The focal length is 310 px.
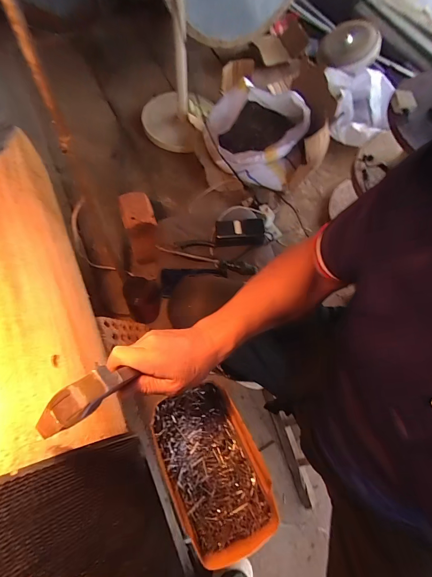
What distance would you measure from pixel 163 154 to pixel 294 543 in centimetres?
130.5

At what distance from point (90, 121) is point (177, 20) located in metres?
0.553

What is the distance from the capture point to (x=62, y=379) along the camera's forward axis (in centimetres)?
34.6

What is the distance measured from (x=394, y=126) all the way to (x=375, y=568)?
34.79 inches

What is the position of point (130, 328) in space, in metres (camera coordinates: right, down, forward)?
(-0.221, 0.103, 0.792)

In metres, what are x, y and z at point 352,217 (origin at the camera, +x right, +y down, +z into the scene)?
(0.155, -0.081, 0.349)

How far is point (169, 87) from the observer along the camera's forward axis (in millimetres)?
1348

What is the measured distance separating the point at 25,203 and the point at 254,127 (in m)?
0.985

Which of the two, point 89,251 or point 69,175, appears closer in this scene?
point 89,251

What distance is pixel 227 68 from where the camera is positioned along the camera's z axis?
128.2cm

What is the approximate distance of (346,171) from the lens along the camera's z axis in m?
1.183

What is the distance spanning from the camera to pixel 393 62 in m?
1.329

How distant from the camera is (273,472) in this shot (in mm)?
805

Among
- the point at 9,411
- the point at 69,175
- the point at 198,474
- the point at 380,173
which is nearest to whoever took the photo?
the point at 9,411

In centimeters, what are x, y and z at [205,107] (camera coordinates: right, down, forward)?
(-4.4, -72.4, 122.9)

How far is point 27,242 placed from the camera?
41.8 cm

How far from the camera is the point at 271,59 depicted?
5.157 ft

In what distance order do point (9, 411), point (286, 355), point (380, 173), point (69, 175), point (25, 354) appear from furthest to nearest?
point (69, 175), point (380, 173), point (286, 355), point (25, 354), point (9, 411)

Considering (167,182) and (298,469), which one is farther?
(167,182)

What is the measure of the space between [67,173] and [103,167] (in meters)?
0.130

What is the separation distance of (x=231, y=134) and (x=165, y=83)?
405mm

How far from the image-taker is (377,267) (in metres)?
0.305

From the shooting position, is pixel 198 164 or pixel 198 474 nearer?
pixel 198 474
